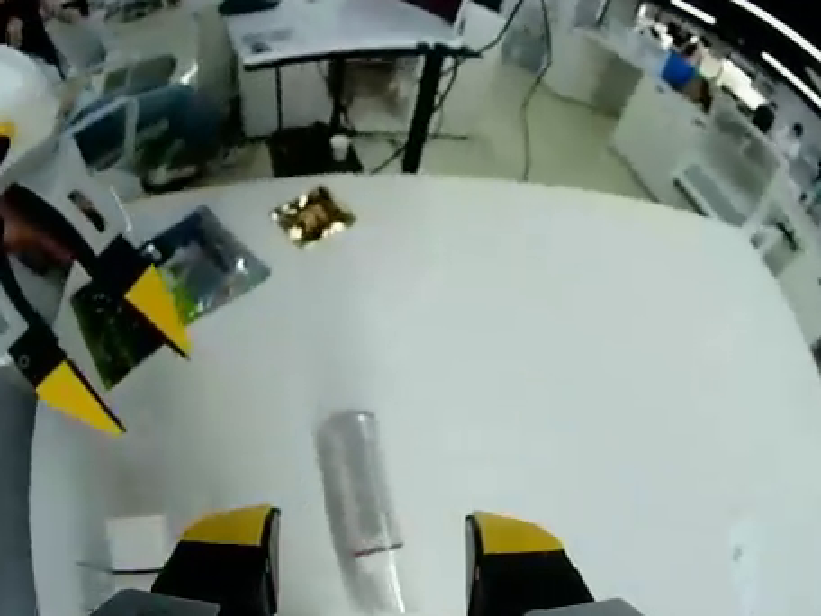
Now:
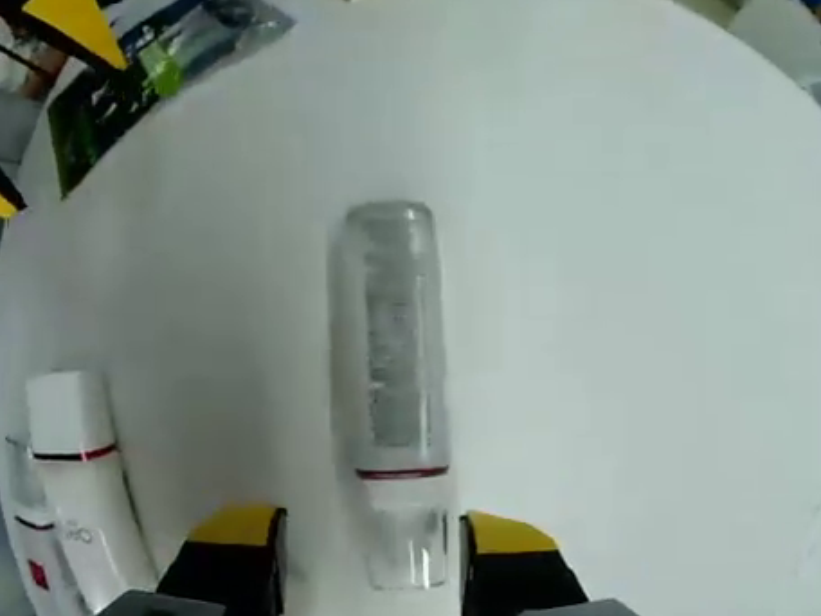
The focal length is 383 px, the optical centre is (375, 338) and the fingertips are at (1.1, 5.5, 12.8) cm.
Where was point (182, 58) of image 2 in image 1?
[191, 289]
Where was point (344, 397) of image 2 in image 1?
[337, 523]
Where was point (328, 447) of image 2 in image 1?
[332, 551]
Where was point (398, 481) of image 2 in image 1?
[379, 555]
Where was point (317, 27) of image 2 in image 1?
[285, 276]
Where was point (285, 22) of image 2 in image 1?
[262, 269]
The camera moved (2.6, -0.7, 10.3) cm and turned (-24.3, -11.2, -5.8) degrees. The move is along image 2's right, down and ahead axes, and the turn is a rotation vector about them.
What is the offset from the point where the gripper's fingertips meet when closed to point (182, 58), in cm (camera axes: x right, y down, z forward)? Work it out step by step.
In image 1: (191, 289)
Lens distortion: too large to triangulate
Depth ≈ 15.1 cm
Right of the camera ≈ -10.9 cm
Down from the camera ≈ -15.8 cm
Offset = (right, down, depth) - fingertips = (-10.9, -15.8, 15.1) - (1.1, 5.5, 12.8) = (-12.0, -21.3, 2.3) cm
Between the fingers? no
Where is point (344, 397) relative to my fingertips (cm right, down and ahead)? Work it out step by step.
In image 1: (337, 523)
Lens distortion: too large to triangulate
Depth ≈ 13.4 cm
Right of the camera = (x - centre x) * depth / focal length = (344 - 375) * 13.4 / 383 = -1.1 cm
Down from the camera = (y - centre y) * depth / focal length = (397 - 338) * 13.4 / 383 = 2.1 cm
Offset = (right, down, depth) - fingertips = (-1.1, 2.1, 13.4) - (1.1, 5.5, 12.8) = (-2.2, -3.4, 0.6) cm
Between the fingers? no
